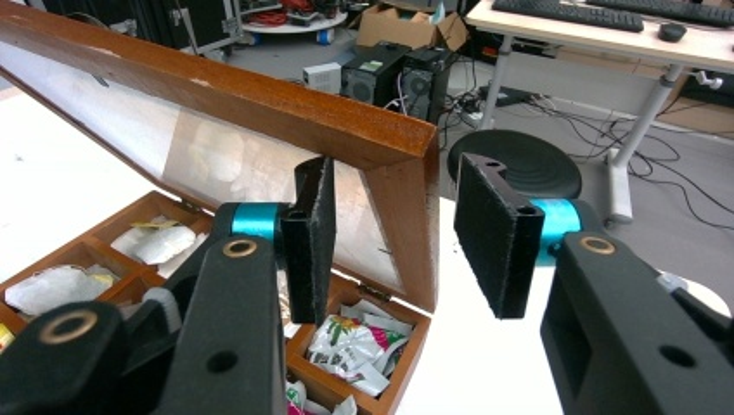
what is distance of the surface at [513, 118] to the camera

Close to 2034 mm.

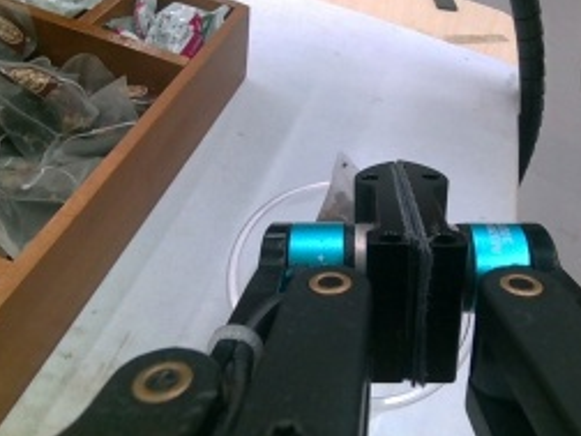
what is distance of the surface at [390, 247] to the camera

Close to 85 mm.

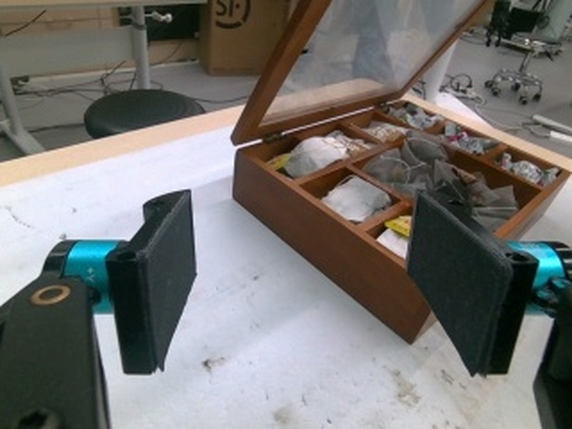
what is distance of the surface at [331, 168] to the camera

Close to 320 mm.

